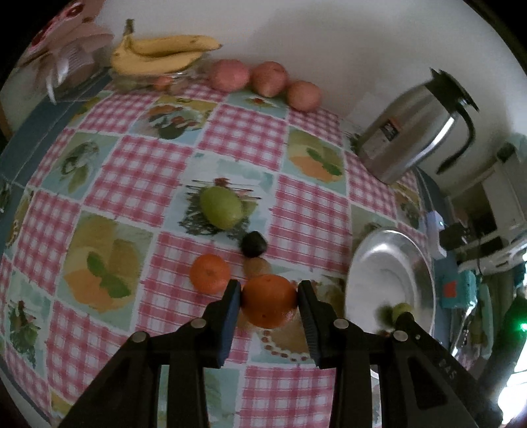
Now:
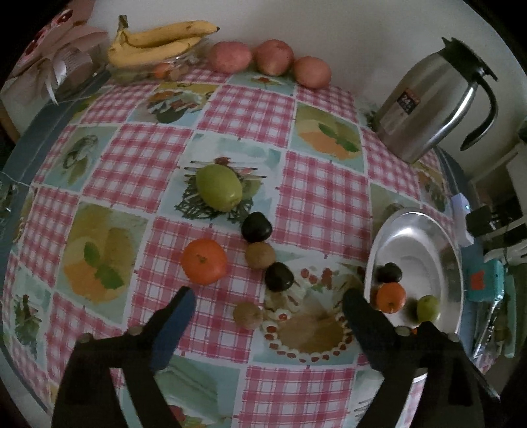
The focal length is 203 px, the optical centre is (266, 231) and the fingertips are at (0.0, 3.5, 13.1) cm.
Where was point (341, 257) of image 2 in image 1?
[325, 270]
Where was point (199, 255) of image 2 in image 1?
[206, 268]
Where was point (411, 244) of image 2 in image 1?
[387, 258]
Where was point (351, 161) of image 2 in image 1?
[335, 184]
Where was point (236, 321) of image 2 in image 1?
[238, 326]
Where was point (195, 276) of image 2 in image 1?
[202, 287]
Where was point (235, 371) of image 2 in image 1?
[236, 371]
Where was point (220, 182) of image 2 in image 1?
[224, 204]
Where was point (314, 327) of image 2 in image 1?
[303, 330]
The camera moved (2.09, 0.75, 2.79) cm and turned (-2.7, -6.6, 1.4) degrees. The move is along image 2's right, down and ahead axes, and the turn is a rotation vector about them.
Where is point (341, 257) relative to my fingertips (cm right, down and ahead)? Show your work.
In image 1: (325, 270)
Lens distortion: too large to triangulate
Estimated depth ~ 21.0 cm
Right of the camera ~ 8.2 cm
Down from the camera ~ 2.8 cm
Offset = (right, down, depth) - fingertips = (8.2, 2.8, 21.0) - (0.0, 3.5, 13.1) = (8.2, -0.7, 7.9) cm
If I closed now, would that point be between the fingertips? no
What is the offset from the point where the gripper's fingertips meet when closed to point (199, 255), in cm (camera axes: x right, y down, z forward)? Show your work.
In image 1: (206, 268)
Lens distortion: small
Without the rotation = (206, 268) rotated by (2.7, 6.6, -1.4) degrees = (232, 258)
Shift in x = 232 - 199 = 33 px
Pixels from centre = 232 - 266 = -34 px
Depth = (focal length * move right - pixels from centre * move ahead) / shift = (203 * 2.09 - (-34) * 2.79) / 33 = (424.27 - (-94.86)) / 33 = 519.13 / 33 = 15.7 cm
Right of the camera ~ -5.5 cm
Down from the camera ~ 1.9 cm
Offset = (right, down, depth) - fingertips = (-5.5, 1.9, 15.7) - (0.0, 3.5, 13.1) = (-5.5, -1.6, 2.6) cm
If I closed now, would that point be between the fingertips? no
